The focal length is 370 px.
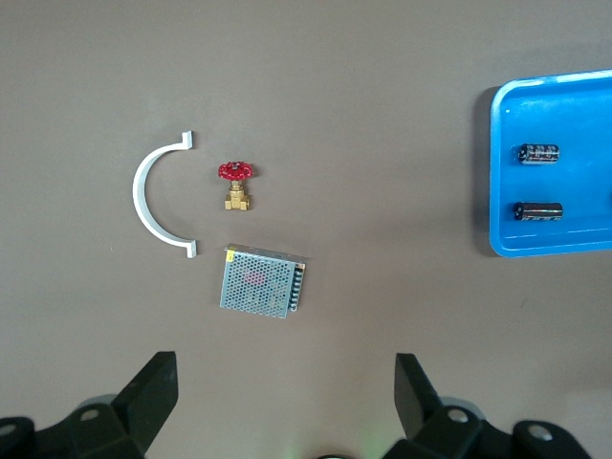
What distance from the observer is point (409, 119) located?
1.854 ft

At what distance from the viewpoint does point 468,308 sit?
0.633 meters

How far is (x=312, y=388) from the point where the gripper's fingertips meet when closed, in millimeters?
558

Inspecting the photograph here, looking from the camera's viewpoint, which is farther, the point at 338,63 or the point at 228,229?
the point at 228,229

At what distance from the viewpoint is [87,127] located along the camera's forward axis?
58.0 centimetres

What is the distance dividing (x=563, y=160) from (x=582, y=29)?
0.606 feet

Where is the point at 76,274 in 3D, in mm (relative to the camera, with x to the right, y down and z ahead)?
(-402, 72, 637)

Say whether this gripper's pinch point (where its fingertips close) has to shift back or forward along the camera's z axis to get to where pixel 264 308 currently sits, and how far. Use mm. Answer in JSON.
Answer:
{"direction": "forward", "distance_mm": 441}

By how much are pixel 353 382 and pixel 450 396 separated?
0.593ft

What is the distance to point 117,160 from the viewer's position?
59.1 centimetres

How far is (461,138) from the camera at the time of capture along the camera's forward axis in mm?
569

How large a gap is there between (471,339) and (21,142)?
81.9 cm

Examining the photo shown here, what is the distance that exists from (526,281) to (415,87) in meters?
0.370

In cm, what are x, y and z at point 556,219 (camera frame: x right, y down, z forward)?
(38.4, -2.2, 57.1)

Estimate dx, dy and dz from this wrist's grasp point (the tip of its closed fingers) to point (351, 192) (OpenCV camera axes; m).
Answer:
(0.078, -0.128, 0.429)

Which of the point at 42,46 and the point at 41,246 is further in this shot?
the point at 41,246

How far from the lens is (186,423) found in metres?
0.701

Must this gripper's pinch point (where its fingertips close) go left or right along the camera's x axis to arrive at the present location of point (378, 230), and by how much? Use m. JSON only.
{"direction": "right", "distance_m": 0.123}

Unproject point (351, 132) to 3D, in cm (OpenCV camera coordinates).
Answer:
(6.5, -15.6, 57.2)

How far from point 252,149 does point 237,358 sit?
368 mm

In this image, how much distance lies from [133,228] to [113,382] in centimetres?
30.4

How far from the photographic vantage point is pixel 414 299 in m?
0.632

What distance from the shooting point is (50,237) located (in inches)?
24.52

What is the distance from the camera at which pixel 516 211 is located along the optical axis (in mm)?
577
